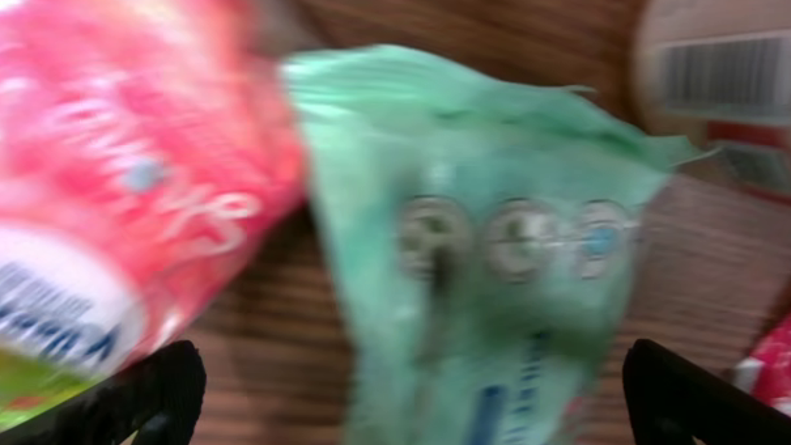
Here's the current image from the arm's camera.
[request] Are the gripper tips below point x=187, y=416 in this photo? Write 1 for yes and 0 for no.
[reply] 0.
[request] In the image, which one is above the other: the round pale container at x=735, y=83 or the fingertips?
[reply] In the image, the round pale container at x=735, y=83 is above the fingertips.
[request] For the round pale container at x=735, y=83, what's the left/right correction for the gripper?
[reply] I'd say 59 mm right.
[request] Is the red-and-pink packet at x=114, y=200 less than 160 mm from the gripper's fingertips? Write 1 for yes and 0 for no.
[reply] 1
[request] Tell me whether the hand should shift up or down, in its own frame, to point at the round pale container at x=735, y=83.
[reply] Move the gripper up.
